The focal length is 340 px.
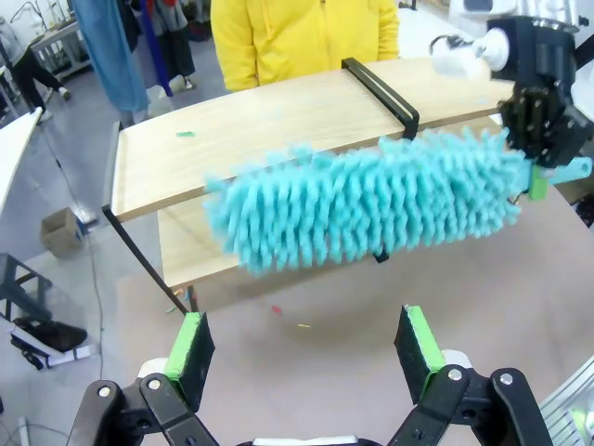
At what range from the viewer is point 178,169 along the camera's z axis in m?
0.418

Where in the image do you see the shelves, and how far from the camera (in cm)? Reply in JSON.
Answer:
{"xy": [279, 121], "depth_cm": 45.6}

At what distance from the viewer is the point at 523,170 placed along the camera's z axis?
0.931ft

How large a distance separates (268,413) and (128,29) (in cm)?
265.3

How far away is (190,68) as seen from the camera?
269.4cm

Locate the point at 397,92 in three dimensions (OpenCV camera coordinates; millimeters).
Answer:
(157, -211, 482)

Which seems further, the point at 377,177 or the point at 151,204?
the point at 151,204

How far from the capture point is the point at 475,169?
10.23 inches

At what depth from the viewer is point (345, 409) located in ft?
1.738

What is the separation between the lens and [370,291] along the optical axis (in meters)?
0.661

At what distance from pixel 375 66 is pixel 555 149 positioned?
38.1 cm

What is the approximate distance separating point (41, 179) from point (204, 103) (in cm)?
280.3

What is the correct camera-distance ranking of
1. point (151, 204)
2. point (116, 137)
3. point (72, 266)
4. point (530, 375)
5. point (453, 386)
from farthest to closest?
point (72, 266), point (530, 375), point (116, 137), point (151, 204), point (453, 386)

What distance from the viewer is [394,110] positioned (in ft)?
1.417

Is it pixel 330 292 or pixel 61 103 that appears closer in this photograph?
pixel 330 292

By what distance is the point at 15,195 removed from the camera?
227.5 cm

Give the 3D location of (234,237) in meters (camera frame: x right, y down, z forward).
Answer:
(-0.050, 0.008, 0.268)

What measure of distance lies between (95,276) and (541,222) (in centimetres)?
209.0

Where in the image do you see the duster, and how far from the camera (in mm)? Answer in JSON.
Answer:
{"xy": [372, 210], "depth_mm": 258}
